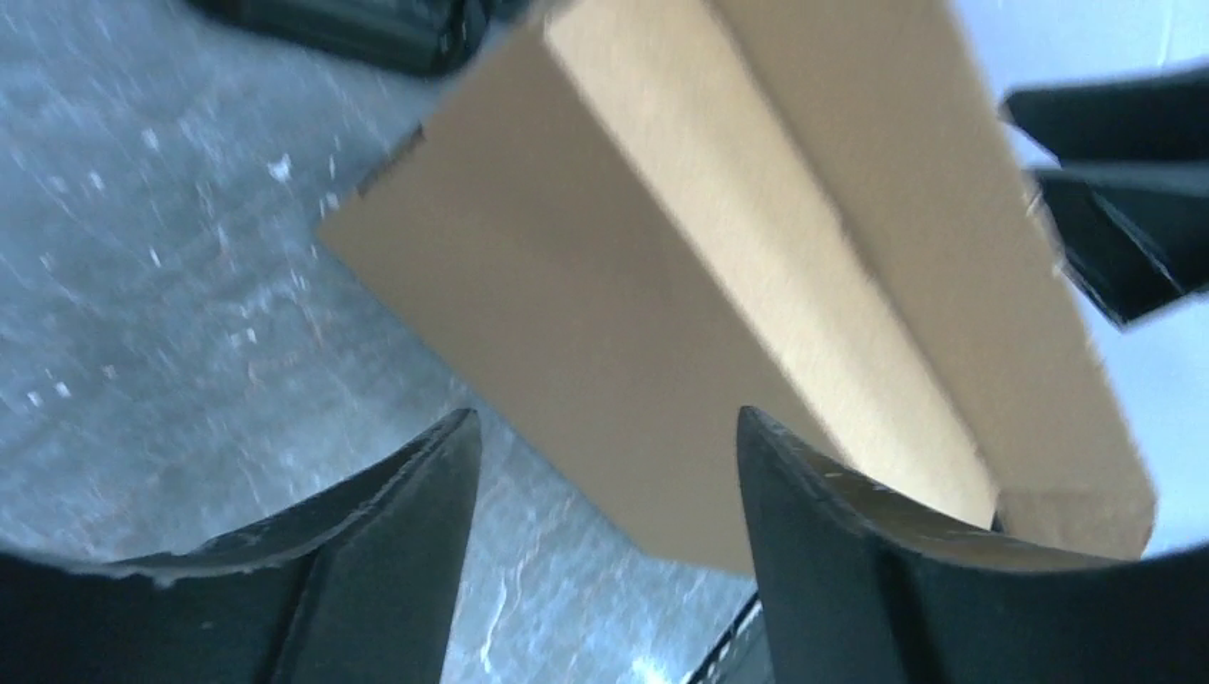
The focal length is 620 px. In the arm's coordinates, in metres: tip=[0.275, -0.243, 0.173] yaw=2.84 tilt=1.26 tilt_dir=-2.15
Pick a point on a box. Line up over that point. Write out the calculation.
Box: pixel (695, 221)
Spot straight below the gripper: (364, 466)
Offset right in the image ≈ 0.017 m
Offset up in the image ≈ 0.052 m
Image right, in the arm's axes = (cos(yaw), sin(yaw)) = (cos(2.84), sin(2.84)) = (-0.955, 0.297)
Image up, in the arm's axes = (-sin(yaw), cos(yaw)) = (-0.297, -0.955)
Move = offset right × image right + offset up × image up = 0.017 × (-0.955, 0.297) + 0.052 × (-0.297, -0.955) = (-0.032, -0.045) m
New position = tip + move = (0.275, -0.243) + (-0.032, -0.045) = (0.243, -0.288) m
Distance to move = √((-0.032)² + (-0.045)²) = 0.055 m
Lined up before the move (within 0.02 m)? 0.055 ≥ 0.02, so no
